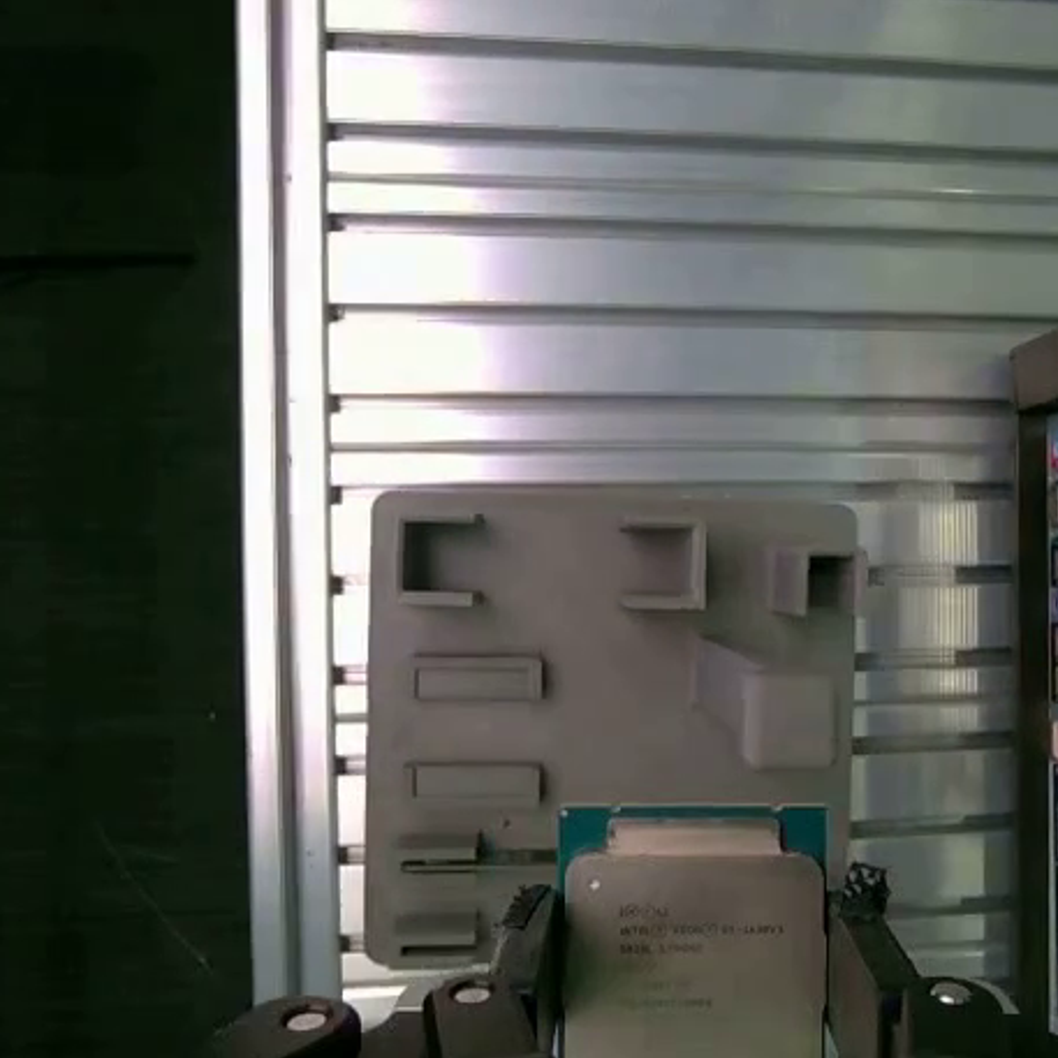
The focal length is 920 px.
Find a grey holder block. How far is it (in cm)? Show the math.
Position in the image: (781, 711)
Endpoints: (748, 761), (775, 670)
Size in the image = sqrt((775 - 748)^2 + (761 - 670)^2) = 95 px
Real size ≈ 2.9 cm
Depth = focal length * real size / size in the image = 920 * 2.9 / 95 = 28.1 cm
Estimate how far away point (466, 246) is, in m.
0.407
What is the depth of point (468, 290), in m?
0.408
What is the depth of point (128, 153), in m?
1.151
